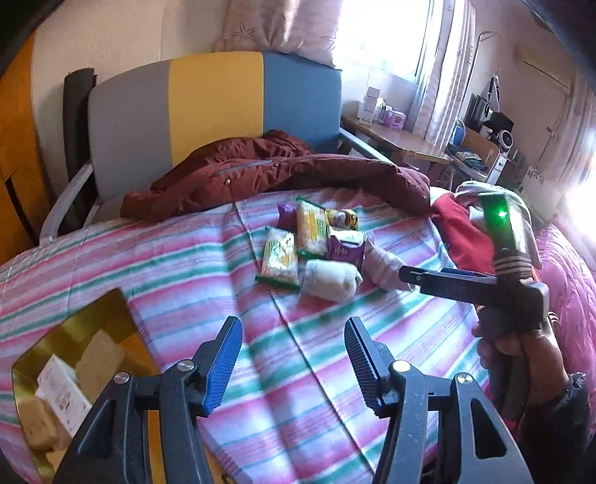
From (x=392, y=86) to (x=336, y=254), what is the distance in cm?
149.4

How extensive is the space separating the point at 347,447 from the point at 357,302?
7.76 inches

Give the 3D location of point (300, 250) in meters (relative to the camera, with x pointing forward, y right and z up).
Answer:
(0.337, 0.012, 0.014)

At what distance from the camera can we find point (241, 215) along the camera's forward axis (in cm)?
40.5

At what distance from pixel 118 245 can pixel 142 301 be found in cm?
14.4

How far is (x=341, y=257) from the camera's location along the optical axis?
33.6cm

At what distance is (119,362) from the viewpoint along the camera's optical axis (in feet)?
0.568

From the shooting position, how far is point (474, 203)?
432 millimetres

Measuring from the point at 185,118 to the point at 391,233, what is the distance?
2.650 ft

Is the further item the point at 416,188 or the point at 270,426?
the point at 416,188

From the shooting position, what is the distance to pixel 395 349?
26.5 centimetres

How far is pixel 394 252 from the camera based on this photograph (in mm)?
403

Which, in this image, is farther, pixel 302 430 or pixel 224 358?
pixel 302 430

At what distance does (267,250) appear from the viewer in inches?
12.91

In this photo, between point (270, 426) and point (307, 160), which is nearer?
point (270, 426)

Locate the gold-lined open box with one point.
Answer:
(75, 335)

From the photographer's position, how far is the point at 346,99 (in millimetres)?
1098

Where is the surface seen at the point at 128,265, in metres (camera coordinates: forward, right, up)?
(0.301, -0.264, -0.008)
